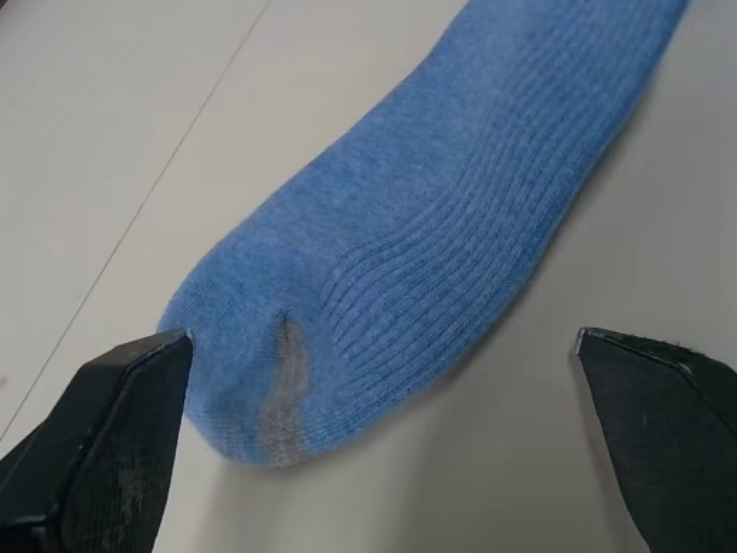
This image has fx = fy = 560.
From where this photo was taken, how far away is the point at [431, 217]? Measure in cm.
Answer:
11.4 cm
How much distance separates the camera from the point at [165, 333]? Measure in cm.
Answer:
9.3 cm
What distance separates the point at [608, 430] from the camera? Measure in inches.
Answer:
3.7 in
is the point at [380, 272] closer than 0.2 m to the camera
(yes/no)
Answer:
yes
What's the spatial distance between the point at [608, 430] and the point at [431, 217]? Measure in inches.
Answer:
2.0 in
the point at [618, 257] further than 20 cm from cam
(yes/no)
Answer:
no
